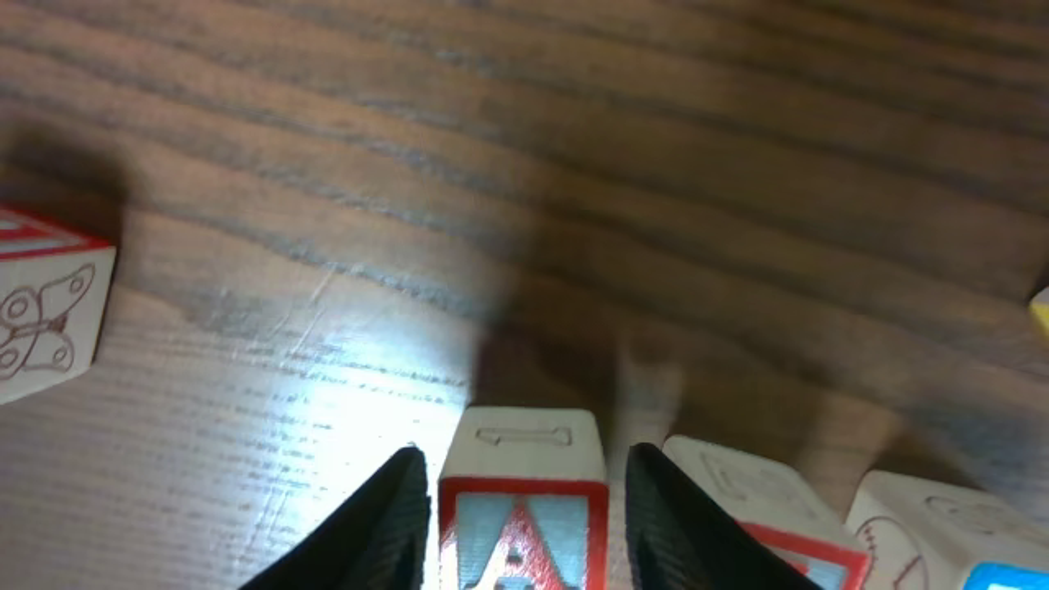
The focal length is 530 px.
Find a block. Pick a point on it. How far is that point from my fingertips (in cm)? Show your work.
Where the fingertips would meet: at (518, 488), depth ~ 9.5 cm
Block: at (522, 485), depth ~ 8.6 cm
Forward = object depth - fingertip depth = 8.6 - 9.5 = -0.9 cm
Right of the fingertips ~ 0.1 cm
Down from the fingertips ~ -0.4 cm
Total distance = sqrt(forward**2 + right**2 + down**2) = sqrt((-0.9)**2 + 0.1**2 + (-0.4)**2) = 1.0 cm
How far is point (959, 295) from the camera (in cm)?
11.1
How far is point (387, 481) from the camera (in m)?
0.08
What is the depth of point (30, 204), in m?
0.11
